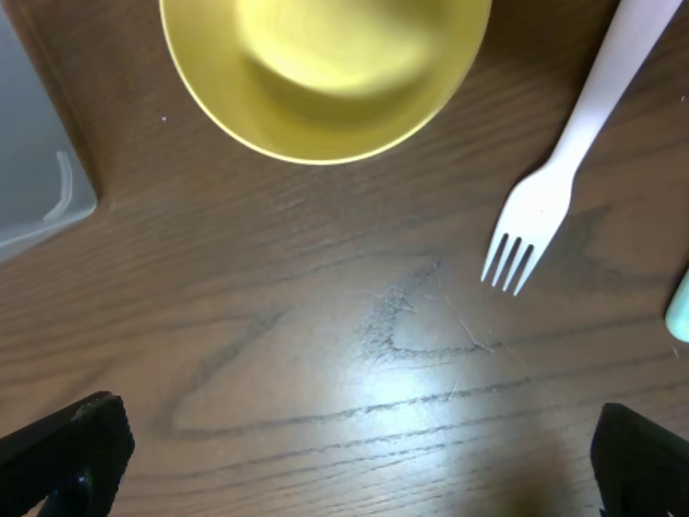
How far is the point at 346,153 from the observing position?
186 millimetres

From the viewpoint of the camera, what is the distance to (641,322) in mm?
219

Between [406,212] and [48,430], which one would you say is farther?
[406,212]

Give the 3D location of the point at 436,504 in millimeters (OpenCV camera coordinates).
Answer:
(50, 133, 261)

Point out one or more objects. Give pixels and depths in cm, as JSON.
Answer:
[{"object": "yellow bowl", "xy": [325, 68], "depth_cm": 21.6}, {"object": "fork", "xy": [560, 171], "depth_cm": 20.4}]

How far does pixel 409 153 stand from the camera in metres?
0.220

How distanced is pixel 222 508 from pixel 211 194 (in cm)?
18.6

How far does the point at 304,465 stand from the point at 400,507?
0.058 metres

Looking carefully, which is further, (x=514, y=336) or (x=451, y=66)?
(x=514, y=336)

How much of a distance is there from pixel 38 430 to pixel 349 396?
0.634 feet

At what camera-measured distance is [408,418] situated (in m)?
0.252

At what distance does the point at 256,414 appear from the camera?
268 mm

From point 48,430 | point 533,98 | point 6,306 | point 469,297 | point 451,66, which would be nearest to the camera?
point 48,430

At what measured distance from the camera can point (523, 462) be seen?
24.6 cm

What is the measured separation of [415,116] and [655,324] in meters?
0.147

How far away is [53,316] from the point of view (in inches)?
10.85

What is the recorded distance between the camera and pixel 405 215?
0.745 ft

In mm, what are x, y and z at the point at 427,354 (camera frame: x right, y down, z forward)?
(42, 48, 242)
